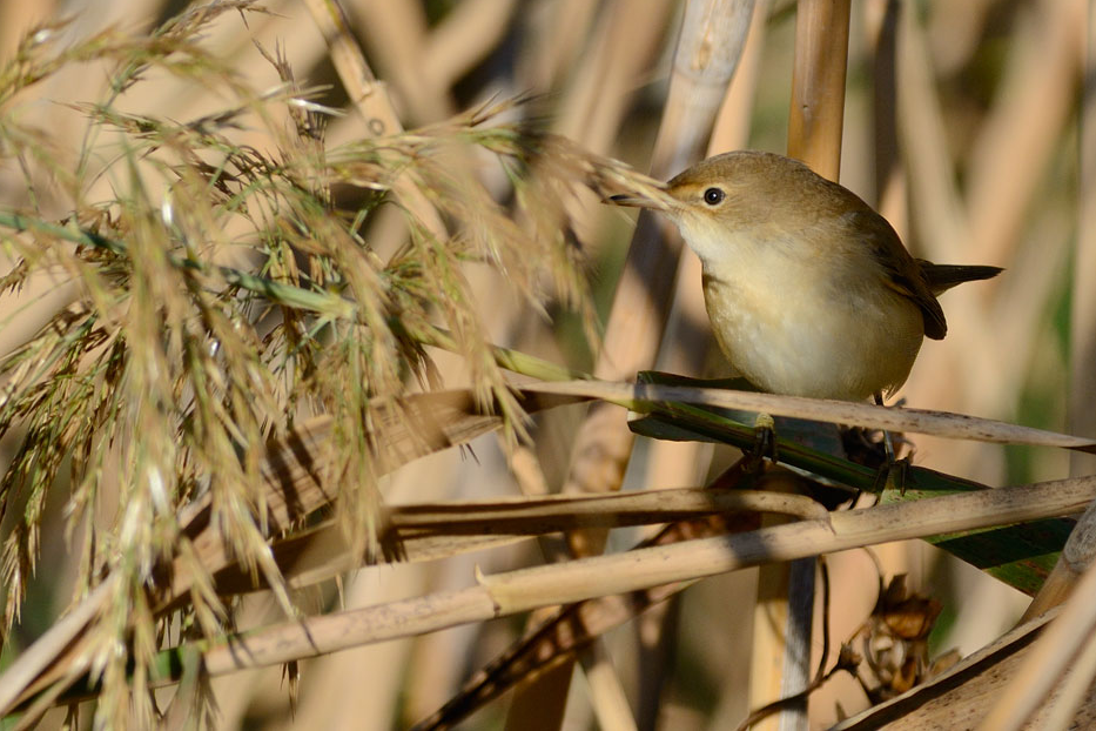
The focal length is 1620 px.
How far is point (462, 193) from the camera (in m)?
0.271
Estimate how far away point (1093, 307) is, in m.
0.371
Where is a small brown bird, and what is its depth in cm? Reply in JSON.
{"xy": [805, 275], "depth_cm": 39.2}
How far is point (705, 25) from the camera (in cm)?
33.2
